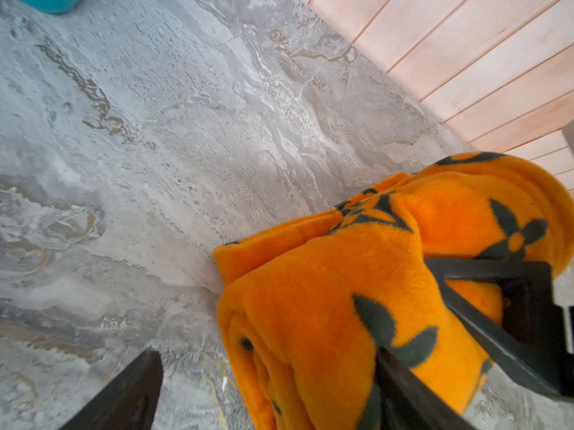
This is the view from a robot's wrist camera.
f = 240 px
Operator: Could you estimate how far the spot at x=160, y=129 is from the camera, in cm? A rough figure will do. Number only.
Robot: 15
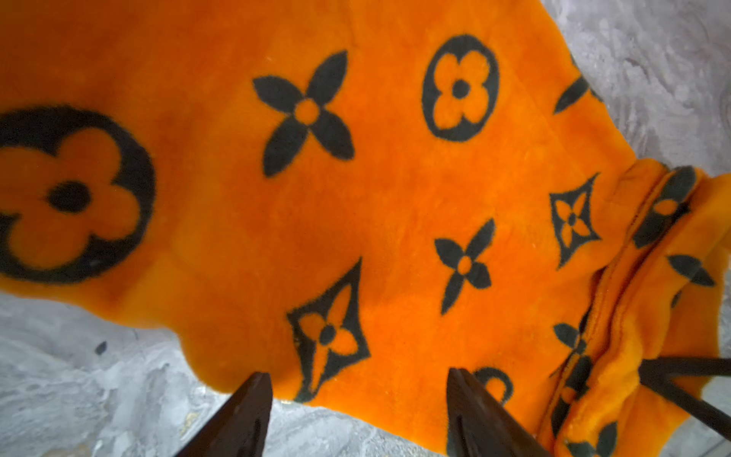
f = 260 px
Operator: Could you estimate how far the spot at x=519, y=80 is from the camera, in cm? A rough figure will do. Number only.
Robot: 15
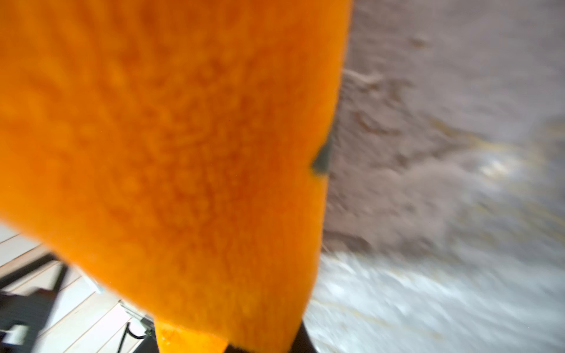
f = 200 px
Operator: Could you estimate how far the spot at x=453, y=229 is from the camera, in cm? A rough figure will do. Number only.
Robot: 7
